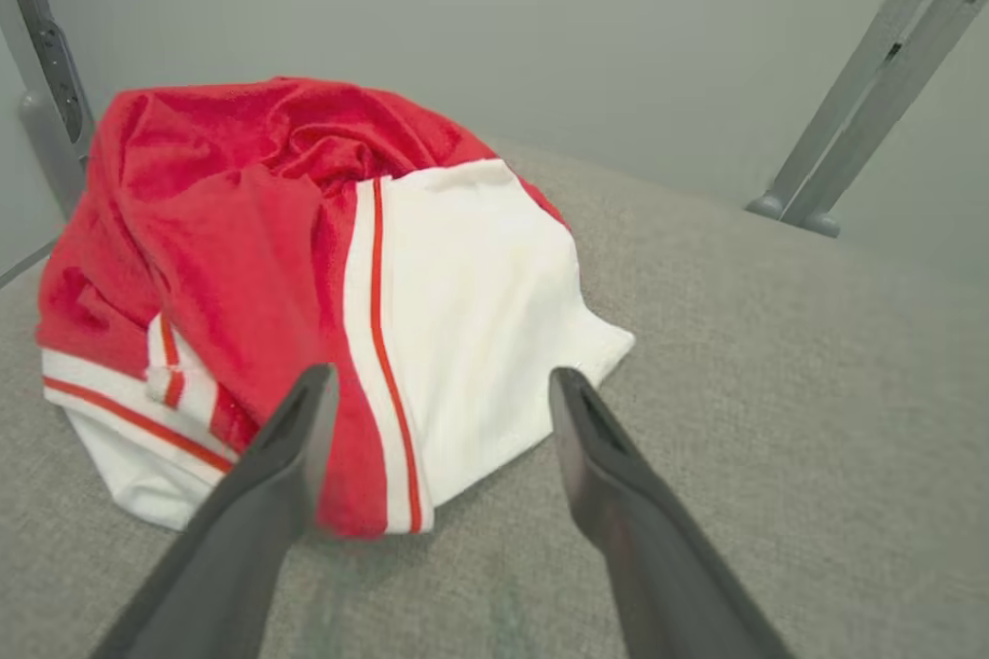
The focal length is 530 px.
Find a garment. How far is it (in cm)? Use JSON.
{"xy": [311, 285], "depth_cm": 16.3}
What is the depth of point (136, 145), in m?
0.19
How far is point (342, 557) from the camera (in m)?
0.15
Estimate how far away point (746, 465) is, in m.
0.18
